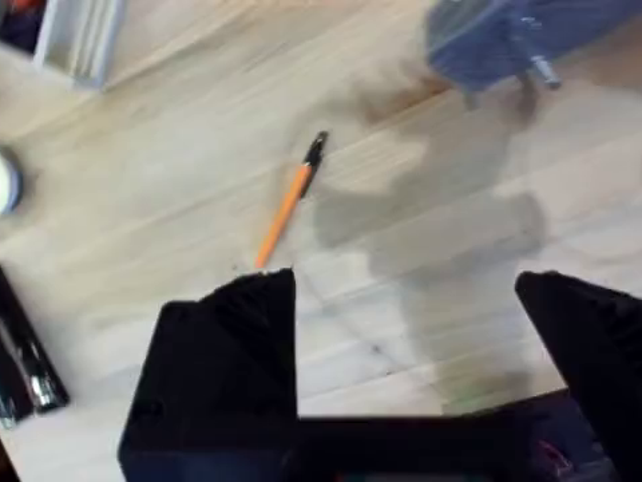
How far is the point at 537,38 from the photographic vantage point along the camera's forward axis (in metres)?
0.35

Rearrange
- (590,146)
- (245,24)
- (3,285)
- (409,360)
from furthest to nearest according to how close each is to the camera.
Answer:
(3,285) → (409,360) → (245,24) → (590,146)

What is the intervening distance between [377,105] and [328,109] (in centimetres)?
4.4

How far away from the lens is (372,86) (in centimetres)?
43.3

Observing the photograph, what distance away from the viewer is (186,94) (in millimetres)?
461

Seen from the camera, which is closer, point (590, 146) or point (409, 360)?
point (590, 146)

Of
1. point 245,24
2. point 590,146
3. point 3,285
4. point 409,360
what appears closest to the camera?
point 590,146

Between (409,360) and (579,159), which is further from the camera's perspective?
(409,360)

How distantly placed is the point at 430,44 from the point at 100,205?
35.3cm

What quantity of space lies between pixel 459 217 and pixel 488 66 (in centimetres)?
12.8

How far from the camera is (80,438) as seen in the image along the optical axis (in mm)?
554

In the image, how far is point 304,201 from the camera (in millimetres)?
461

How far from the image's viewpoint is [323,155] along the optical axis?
450 mm

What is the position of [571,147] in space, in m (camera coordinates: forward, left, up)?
(0.417, -0.208, 0.077)

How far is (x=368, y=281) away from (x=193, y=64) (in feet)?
0.86

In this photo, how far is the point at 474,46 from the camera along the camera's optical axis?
0.36 meters

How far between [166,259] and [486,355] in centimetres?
32.7

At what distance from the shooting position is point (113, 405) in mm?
539

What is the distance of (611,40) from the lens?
1.306 feet

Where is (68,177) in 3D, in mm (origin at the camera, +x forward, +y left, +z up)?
(498, 264, 66)

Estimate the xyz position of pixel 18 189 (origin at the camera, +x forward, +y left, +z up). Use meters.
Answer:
(0.500, 0.320, 0.054)

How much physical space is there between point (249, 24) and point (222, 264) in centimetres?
22.7
